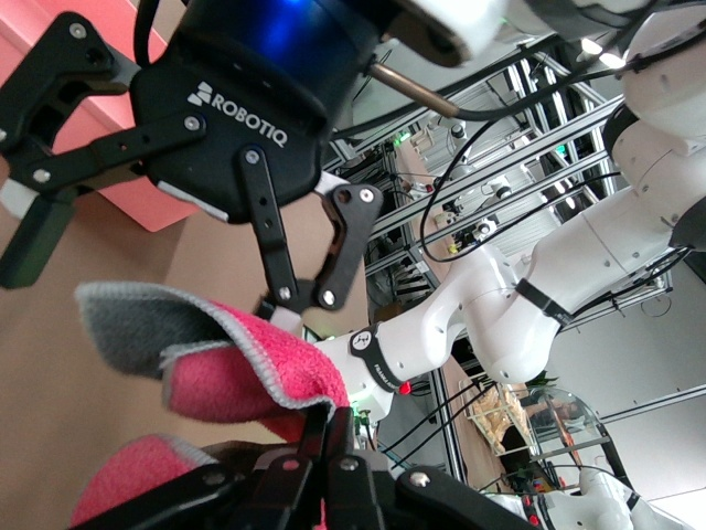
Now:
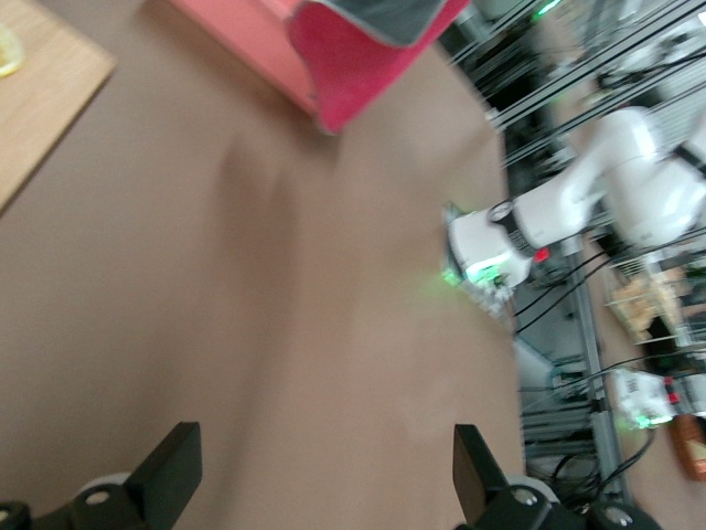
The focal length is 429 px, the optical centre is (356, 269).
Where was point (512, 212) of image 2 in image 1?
[374, 342]
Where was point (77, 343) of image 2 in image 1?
out of view
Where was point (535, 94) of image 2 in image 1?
[394, 214]
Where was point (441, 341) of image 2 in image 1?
hidden
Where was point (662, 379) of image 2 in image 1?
[521, 500]
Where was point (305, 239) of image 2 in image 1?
[95, 397]
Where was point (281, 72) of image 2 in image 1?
hidden
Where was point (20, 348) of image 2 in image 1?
out of view
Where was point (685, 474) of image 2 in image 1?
out of view
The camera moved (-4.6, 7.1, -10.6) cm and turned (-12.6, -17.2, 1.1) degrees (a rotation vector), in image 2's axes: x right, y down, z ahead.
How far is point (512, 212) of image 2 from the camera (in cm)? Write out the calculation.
Same point in image 1: (374, 342)
Lens distortion: small
With the camera's turn undone = (374, 342) rotated by (12.6, 17.2, -1.1) degrees = (509, 246)
Disparity in y = 246 - 212 = 34 px
Pixels from centre = 246 - 269 = -23 px
Depth = (focal length * move down - pixels from centre * move ahead) / disparity = (429 * 7.1 - (-23) * (-10.6)) / 34 = (3045.9 - 243.8) / 34 = 2802.1 / 34 = 82.4 cm
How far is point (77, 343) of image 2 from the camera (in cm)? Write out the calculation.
Same point in image 1: out of view, so can't triangulate
Depth ≈ 36.6 cm
